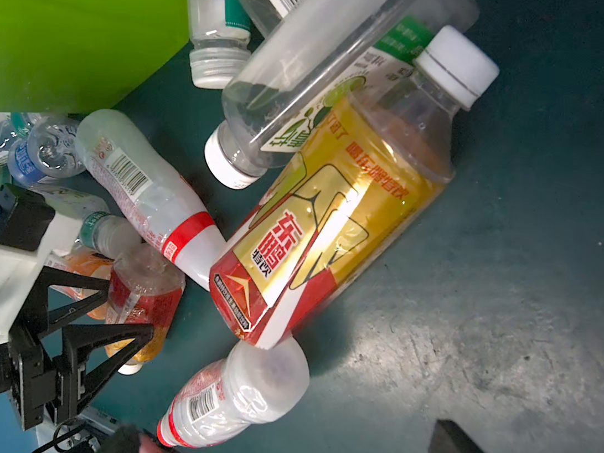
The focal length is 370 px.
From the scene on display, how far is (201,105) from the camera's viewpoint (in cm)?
30.6

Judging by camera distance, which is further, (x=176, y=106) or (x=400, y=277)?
(x=176, y=106)

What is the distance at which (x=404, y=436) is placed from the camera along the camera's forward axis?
0.24 meters

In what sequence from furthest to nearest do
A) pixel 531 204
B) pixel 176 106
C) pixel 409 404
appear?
pixel 176 106 → pixel 409 404 → pixel 531 204

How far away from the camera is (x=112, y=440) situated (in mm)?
82

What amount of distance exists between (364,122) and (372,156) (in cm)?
1.4

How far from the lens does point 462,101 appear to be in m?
0.16

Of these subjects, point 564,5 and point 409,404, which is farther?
point 409,404

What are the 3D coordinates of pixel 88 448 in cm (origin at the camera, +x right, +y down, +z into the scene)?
(-29.5, 28.7, 49.2)

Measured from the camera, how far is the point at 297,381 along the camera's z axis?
24.7cm

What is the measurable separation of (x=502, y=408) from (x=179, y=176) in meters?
0.26

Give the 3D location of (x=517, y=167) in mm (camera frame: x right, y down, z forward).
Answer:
(102, -26, 188)

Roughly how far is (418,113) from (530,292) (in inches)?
3.97

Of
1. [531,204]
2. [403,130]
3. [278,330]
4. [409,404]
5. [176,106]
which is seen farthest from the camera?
[176,106]

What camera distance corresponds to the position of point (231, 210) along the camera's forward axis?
0.995ft

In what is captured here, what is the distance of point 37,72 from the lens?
0.919ft

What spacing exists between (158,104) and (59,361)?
21.7 centimetres

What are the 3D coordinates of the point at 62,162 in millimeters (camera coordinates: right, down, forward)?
(-259, -65, 386)

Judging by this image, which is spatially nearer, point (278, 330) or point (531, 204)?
point (531, 204)

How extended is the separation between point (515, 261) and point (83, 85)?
1.156 ft

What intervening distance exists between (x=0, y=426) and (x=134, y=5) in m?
0.80

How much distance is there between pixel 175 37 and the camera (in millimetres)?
295

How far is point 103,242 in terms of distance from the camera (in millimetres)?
355
